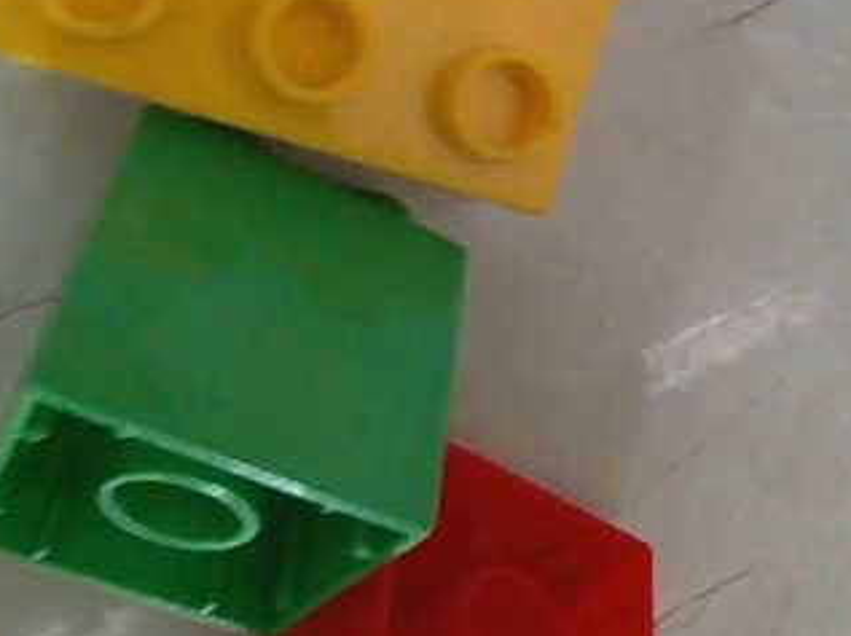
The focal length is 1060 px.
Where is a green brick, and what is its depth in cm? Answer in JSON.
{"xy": [218, 454], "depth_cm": 7.3}
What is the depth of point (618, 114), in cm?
11.1
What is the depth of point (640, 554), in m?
0.111
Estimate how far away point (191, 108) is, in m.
0.081
